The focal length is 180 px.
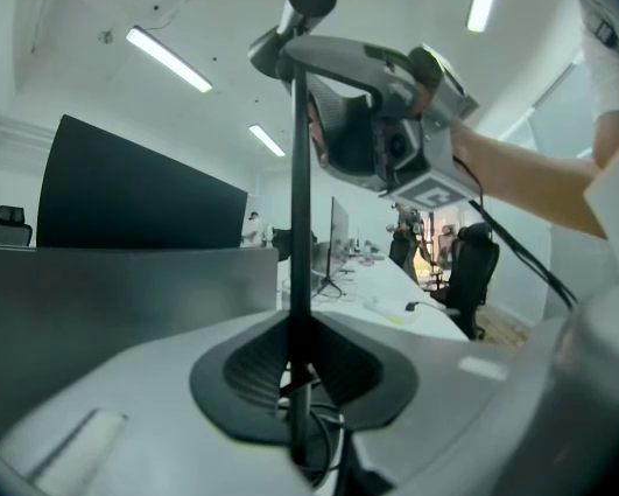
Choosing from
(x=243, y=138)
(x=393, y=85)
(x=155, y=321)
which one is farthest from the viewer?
(x=243, y=138)

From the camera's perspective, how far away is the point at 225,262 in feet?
1.113

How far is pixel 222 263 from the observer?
0.331m

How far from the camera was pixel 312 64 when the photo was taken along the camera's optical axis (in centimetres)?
9.8

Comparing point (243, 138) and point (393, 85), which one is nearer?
point (393, 85)

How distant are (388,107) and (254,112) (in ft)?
12.461

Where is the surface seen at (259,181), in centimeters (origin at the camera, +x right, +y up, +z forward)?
(-145.0, 193.0, 474.6)

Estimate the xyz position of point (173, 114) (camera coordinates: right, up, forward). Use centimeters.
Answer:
(-252.5, 244.0, 216.7)

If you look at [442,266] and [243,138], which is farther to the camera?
[243,138]

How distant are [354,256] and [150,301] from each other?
2.646 m

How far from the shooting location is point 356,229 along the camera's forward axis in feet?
13.584

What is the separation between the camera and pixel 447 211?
3.730m

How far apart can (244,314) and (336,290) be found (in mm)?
644

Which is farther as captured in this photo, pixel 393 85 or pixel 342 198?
pixel 342 198

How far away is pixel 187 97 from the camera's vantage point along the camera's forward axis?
193.9 cm

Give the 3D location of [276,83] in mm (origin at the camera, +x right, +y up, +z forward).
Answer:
(-490, 2684, 2134)

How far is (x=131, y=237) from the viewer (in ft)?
0.910

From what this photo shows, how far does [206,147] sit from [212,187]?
3822 mm

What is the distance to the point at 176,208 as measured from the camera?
378mm

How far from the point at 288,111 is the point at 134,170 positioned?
11.998 ft

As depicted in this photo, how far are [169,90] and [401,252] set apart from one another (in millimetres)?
4478

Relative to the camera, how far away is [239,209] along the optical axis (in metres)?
0.638

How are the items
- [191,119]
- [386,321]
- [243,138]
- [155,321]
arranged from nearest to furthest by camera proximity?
[155,321] < [386,321] < [191,119] < [243,138]
